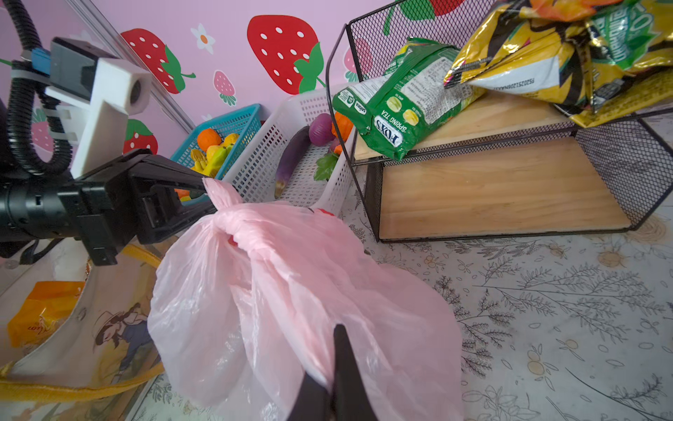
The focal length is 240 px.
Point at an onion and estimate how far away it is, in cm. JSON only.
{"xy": [321, 136], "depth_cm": 55.8}
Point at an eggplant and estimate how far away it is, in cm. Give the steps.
Location: (300, 142)
Endpoints: (275, 184), (309, 126)
Size in pixels = √((309 − 275)² + (184 − 126)²) = 67 px
True size ≈ 17.0 cm
Distance from the camera = focal length × true size / size in pixels = 240 × 17.0 / 67 = 60.9 cm
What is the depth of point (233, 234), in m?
0.138
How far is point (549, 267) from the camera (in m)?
0.280
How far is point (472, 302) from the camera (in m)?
0.288
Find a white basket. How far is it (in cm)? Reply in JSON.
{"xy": [251, 174], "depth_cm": 52.3}
